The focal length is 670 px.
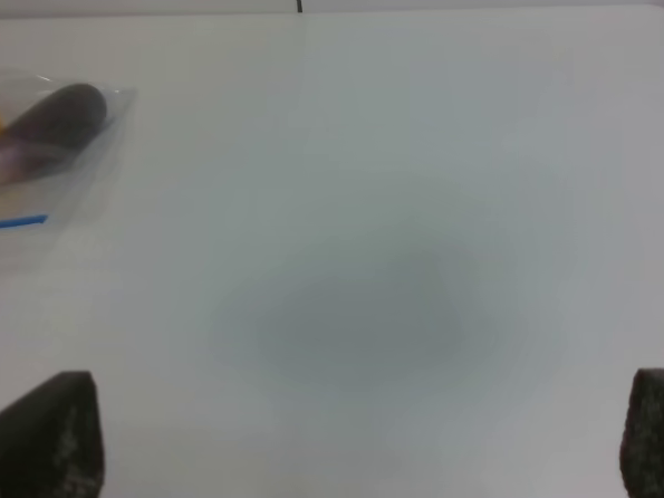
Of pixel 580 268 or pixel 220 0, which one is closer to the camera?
pixel 580 268

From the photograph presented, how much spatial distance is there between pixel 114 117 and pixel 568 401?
418 mm

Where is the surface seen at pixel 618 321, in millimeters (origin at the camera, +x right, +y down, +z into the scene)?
(170, 43, 401)

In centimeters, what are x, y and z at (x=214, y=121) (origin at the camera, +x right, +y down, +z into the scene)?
(-9.7, -10.6, 55.8)

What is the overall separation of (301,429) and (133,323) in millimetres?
134

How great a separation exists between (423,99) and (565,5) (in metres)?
0.200

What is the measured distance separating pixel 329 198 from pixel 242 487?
0.216m

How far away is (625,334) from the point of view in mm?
395

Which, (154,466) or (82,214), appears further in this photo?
(82,214)

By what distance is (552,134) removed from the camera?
0.517m

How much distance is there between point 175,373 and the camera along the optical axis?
400 mm

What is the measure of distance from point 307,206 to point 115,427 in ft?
0.645

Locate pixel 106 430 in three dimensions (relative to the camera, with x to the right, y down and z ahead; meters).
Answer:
(-0.126, 0.101, 0.379)

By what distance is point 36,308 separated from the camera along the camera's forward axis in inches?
17.50

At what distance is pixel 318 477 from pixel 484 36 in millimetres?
432

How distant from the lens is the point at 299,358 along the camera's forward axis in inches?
15.72

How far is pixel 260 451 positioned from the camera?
36.3 cm

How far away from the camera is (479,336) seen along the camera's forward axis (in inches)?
15.77

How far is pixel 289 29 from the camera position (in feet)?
2.116

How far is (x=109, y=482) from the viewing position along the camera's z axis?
358 millimetres
